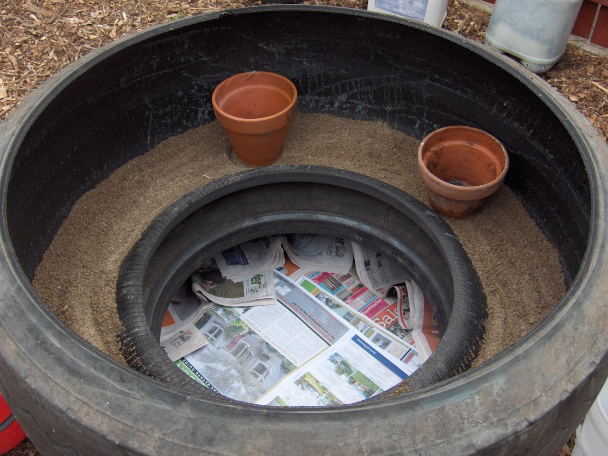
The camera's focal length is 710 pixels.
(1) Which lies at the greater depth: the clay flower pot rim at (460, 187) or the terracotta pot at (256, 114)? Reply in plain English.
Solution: The terracotta pot, I'd say.
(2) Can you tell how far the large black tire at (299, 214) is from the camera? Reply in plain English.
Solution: Close to 1.32 m.
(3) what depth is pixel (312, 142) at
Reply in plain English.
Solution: About 1.31 m from the camera.
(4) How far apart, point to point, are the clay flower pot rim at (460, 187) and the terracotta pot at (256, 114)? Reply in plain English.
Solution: Somewhere around 0.41 m.
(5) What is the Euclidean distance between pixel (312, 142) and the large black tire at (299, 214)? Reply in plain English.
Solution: Somewhere around 0.14 m.
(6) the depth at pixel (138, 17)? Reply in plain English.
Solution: About 1.47 m from the camera.
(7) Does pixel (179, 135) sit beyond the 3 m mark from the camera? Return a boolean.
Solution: false
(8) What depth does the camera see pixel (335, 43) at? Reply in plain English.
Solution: Looks like 1.29 m.
